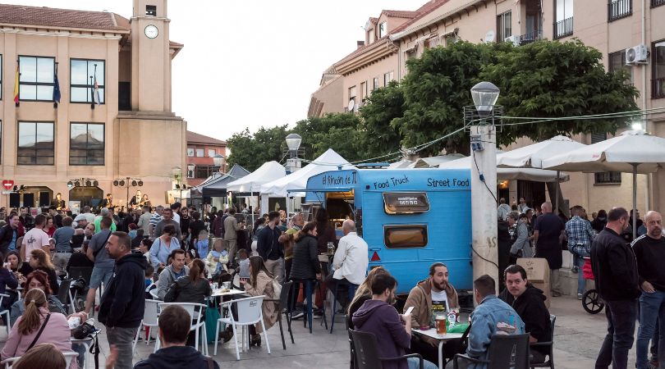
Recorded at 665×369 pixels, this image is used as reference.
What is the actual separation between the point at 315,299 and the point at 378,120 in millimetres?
17951

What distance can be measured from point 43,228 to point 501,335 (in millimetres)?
13418

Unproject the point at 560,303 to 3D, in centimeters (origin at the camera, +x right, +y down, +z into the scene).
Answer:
(431, 226, 1455)

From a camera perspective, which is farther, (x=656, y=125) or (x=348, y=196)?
(x=656, y=125)

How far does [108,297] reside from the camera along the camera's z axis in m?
7.69

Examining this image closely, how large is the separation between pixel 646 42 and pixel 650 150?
12772mm

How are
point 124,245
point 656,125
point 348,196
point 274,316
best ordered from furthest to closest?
point 656,125, point 348,196, point 274,316, point 124,245

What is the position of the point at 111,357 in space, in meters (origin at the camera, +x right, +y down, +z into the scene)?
(-1.89, 1.49, 6.58)

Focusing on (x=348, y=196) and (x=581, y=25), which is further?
(x=581, y=25)

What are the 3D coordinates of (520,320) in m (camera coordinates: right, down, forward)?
(1.69, 1.22, 6.92)

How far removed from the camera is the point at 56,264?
1568 cm

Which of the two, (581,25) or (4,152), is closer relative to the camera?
(581,25)

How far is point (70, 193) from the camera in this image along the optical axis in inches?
1859

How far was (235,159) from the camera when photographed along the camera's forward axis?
63.8 metres

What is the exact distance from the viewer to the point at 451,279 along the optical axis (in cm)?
1360

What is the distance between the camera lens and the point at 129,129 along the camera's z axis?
1903 inches

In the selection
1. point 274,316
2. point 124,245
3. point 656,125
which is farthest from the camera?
point 656,125

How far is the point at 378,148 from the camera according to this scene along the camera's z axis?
31.9 metres

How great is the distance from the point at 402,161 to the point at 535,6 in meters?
13.5

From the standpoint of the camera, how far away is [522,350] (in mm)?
6723

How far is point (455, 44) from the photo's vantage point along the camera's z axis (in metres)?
27.6

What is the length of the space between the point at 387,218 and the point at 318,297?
6.70ft

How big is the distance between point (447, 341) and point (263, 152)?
180ft
